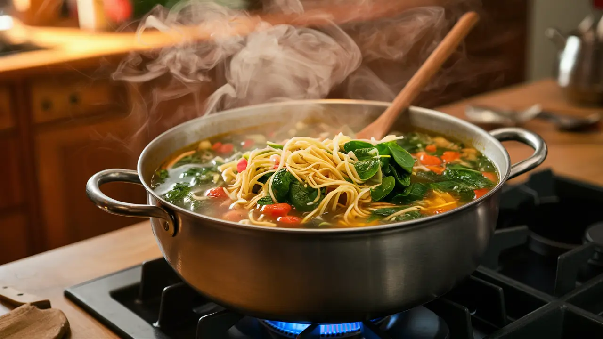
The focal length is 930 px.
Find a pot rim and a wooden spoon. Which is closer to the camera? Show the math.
Pot rim: at (365, 229), depth: about 63.1 cm
Wooden spoon: at (421, 78), depth: about 89.9 cm
Depths: 63.1 < 89.9
Closer: pot rim
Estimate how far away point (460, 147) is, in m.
0.879
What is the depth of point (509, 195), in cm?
94.0
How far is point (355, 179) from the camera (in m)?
0.789
